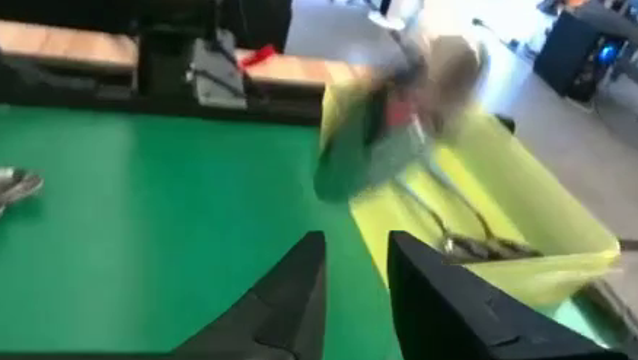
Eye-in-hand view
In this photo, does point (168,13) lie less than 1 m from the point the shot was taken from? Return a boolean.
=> true
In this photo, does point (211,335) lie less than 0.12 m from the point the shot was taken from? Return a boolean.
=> true
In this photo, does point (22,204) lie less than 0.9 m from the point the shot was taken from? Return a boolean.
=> true
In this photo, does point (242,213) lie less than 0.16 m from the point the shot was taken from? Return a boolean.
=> false
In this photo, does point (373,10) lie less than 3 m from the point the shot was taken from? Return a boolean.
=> false
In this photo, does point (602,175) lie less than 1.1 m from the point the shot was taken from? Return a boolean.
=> false
